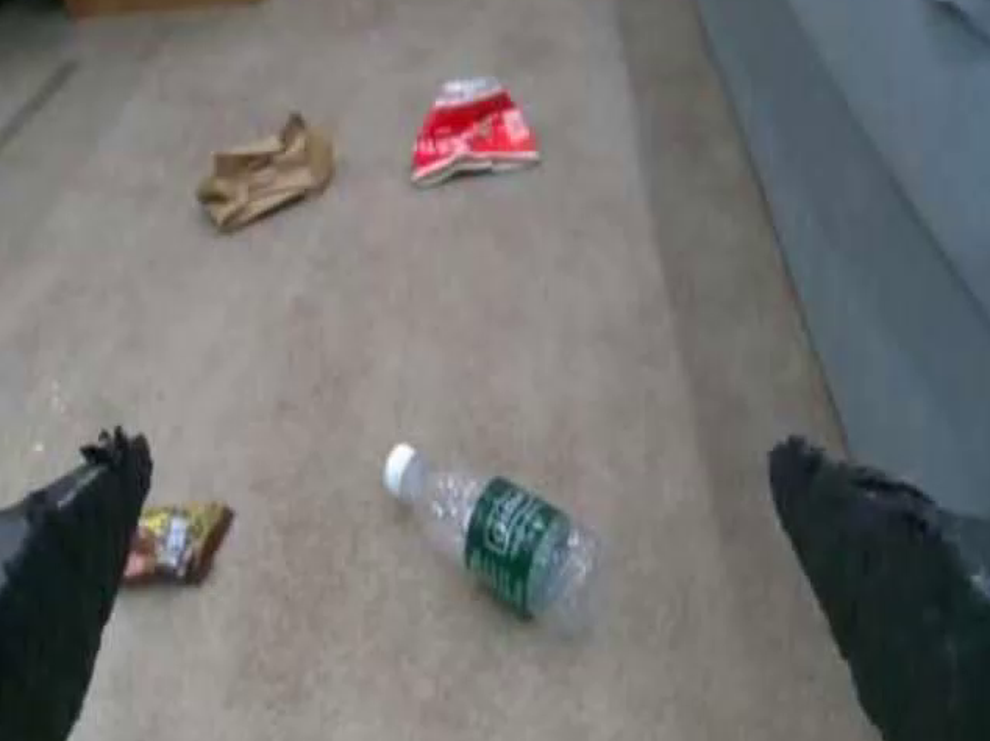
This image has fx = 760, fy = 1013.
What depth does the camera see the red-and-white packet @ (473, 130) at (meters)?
approximately 0.985m

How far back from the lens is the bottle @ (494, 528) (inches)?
approximately 21.1in

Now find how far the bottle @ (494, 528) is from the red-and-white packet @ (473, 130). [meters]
approximately 0.578m

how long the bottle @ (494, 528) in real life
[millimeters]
approximately 179mm

